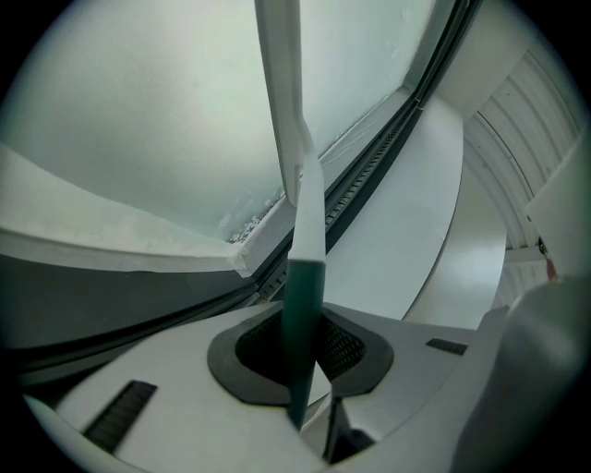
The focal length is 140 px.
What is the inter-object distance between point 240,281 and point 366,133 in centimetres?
35.6

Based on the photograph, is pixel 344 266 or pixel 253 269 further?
pixel 344 266

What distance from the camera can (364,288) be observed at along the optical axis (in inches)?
10.40

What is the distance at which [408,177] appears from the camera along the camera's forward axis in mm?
307

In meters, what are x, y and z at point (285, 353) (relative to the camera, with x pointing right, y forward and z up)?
(-0.006, 0.069, -0.071)

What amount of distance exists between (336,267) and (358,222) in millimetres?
109

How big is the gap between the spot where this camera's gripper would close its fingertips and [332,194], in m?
0.179

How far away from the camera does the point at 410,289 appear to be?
25.8cm

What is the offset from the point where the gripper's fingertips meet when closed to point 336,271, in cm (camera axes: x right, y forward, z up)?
(7.3, 16.1, -1.8)

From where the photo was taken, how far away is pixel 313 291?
0.262 ft

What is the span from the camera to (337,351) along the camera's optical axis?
62 millimetres

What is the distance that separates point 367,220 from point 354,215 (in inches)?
2.17

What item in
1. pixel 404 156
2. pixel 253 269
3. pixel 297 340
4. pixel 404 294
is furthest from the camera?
pixel 404 156

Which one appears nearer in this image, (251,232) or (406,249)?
(251,232)

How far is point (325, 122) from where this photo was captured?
0.177 metres

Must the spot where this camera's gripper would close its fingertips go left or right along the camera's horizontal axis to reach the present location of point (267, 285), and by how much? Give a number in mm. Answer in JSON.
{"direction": "left", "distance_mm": 54}

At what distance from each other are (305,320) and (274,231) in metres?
0.155

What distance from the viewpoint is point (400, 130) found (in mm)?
242

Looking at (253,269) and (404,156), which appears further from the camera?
(404,156)

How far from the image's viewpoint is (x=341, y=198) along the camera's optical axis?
231mm

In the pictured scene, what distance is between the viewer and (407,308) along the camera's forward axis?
25.1cm

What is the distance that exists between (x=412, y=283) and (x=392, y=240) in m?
0.113

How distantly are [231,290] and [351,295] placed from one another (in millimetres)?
232

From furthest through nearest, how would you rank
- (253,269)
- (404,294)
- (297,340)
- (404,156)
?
(404,156), (404,294), (253,269), (297,340)

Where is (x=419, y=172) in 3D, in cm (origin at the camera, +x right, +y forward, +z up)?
(36.0, 30.9, 18.7)

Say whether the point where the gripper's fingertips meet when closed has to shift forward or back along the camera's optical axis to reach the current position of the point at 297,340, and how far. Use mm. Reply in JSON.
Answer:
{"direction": "back", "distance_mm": 39}

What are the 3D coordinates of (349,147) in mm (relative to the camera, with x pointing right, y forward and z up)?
(101, 232, 170)
